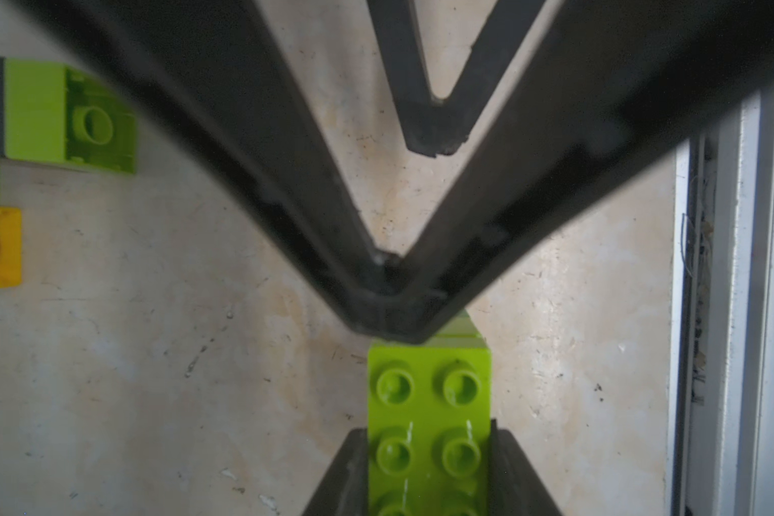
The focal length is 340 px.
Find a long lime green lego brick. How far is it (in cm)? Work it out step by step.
Location: (430, 381)
Endpoints: (368, 424), (489, 424)
Size in pixels = 489 - 368 = 121 px
True size: about 2.9 cm
Distance = focal length * true size / size in pixels = 340 * 2.9 / 121 = 8.1 cm
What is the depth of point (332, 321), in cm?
14.9
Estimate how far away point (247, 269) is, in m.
0.146
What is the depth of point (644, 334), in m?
0.157
